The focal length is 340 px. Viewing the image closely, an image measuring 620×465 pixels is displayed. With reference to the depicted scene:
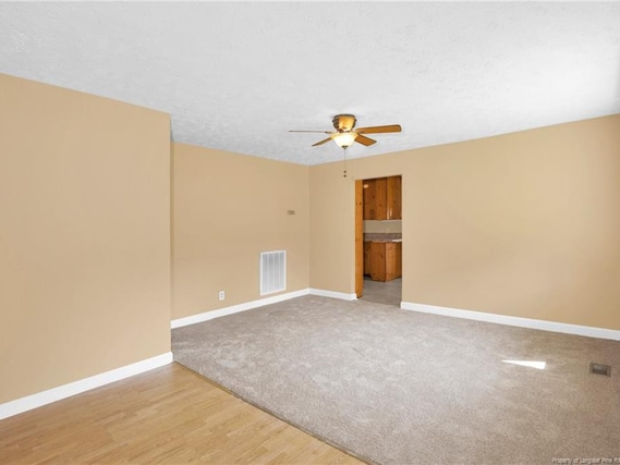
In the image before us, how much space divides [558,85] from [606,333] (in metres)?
2.67

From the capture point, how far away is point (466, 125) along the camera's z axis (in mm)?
3681

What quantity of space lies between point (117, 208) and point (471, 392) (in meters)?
3.19

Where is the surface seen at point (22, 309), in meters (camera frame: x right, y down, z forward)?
(-2.04, 0.55, 2.45)

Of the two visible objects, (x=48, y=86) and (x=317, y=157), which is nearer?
(x=48, y=86)

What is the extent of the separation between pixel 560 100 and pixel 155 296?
13.3ft

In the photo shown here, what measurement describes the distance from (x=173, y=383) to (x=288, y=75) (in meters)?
2.58

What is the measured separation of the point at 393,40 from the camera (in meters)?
1.96

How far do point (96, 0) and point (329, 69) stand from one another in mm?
1341

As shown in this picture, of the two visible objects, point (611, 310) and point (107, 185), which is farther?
point (611, 310)

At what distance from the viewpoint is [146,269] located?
10.0 feet

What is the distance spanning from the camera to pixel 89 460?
1.91m

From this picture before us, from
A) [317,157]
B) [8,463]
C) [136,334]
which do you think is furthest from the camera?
[317,157]

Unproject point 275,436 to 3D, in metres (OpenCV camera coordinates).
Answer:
(-0.21, 1.25, 2.07)

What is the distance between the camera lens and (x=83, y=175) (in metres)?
2.72

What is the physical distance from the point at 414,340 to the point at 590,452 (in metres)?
1.88

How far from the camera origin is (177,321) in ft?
14.1

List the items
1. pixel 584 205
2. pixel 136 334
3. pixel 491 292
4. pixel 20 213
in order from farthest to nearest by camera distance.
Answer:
pixel 491 292 → pixel 584 205 → pixel 136 334 → pixel 20 213

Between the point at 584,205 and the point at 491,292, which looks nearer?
the point at 584,205

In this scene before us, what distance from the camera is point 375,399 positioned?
2439 millimetres

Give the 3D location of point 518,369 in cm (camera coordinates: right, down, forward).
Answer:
(180, 118, 284)

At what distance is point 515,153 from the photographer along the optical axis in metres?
3.97

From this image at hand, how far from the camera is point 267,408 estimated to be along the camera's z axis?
2359 mm
